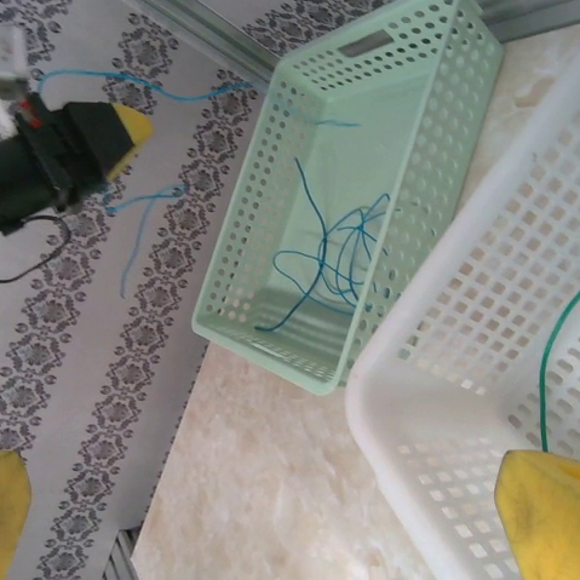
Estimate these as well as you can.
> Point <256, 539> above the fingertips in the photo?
No.
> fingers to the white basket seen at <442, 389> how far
Distance is 240 millimeters.
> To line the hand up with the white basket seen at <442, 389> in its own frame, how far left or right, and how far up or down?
Move the gripper 116 millimeters to the right and 113 millimeters down.
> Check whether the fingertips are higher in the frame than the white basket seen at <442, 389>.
No.
